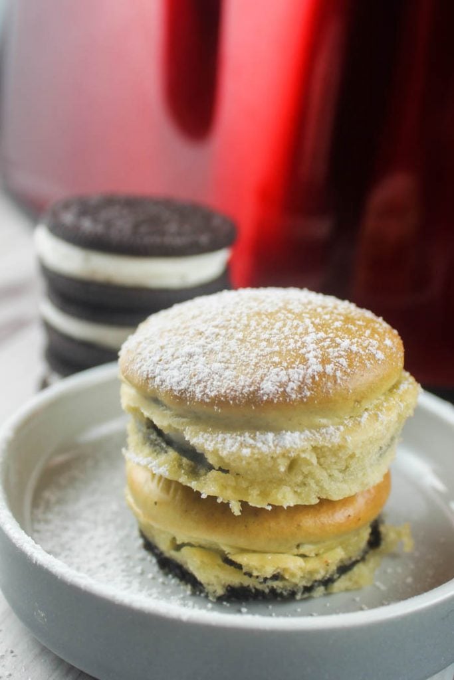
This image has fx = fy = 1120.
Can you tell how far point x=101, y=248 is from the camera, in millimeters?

266 mm.

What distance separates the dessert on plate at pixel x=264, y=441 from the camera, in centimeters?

18.0 cm.

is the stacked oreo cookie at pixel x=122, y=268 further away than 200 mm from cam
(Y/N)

Y.

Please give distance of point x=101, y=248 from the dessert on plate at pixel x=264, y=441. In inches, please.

3.9 in.

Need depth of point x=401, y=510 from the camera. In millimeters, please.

220 mm.

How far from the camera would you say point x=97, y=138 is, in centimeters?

35.8 cm.

